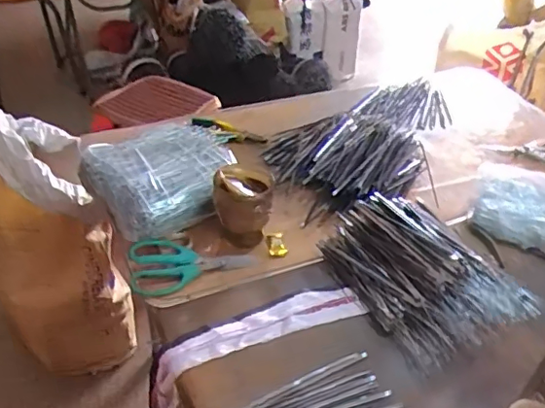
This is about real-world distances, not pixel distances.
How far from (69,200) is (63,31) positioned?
1.226 m

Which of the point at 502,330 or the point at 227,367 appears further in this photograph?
the point at 502,330

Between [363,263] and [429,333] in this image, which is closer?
[429,333]

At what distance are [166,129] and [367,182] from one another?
333 millimetres

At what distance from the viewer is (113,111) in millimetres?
1372

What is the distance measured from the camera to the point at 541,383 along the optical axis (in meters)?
0.571

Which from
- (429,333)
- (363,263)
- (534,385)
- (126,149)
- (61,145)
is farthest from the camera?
(61,145)

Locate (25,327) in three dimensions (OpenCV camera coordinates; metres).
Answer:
(-0.567, 0.286, 1.258)

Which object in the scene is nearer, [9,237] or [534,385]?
[534,385]

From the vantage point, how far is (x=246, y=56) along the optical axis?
1.890 metres

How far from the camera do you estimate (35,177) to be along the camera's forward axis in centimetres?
103.5

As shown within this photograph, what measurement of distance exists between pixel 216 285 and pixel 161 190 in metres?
0.163

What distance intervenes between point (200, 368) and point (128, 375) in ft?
2.507

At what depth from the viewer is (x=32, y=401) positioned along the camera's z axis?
1295 millimetres

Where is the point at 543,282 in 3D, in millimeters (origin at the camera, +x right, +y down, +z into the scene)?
(405, 117, 803)

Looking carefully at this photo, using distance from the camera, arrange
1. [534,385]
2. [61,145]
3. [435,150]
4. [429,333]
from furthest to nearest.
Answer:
[61,145] > [435,150] > [429,333] > [534,385]

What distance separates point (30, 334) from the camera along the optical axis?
127.0cm

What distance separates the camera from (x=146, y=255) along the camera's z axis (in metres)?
0.767

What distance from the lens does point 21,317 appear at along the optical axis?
1236 mm

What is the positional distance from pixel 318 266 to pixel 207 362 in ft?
0.721

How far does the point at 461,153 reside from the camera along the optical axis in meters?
1.073

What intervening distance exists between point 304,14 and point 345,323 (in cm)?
162.4

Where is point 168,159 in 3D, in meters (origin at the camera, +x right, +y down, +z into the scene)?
(-0.157, -0.067, 0.843)
